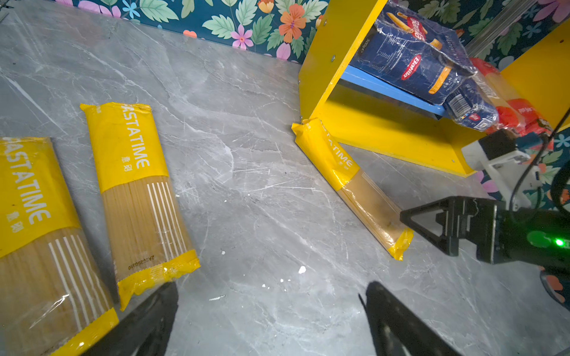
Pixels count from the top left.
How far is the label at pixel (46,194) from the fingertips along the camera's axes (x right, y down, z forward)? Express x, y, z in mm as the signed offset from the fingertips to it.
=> [-252, -36, 127]
